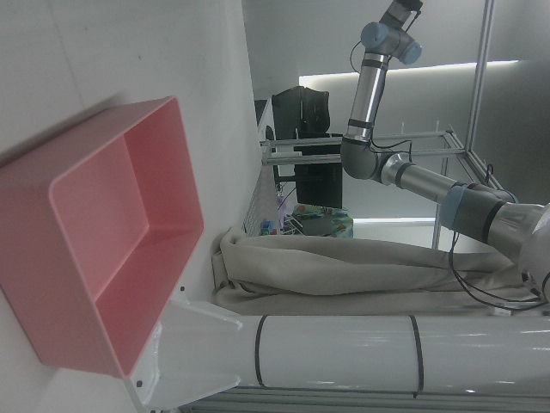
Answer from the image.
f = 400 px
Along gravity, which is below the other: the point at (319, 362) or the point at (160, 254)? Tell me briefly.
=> The point at (160, 254) is lower.
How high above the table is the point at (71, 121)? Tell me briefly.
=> Its height is 0.0 cm.
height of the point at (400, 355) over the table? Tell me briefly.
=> Its height is 42.5 cm.
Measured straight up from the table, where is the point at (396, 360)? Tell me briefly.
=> It's 41.8 cm up.
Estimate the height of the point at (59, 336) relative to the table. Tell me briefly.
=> It's 4.4 cm up.
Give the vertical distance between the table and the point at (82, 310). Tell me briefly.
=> Its height is 8.6 cm.
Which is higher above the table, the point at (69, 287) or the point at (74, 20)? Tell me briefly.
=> The point at (69, 287) is higher.
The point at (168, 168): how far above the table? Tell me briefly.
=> It's 6.2 cm up.
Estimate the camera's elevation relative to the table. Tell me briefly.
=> It's 32.9 cm up.
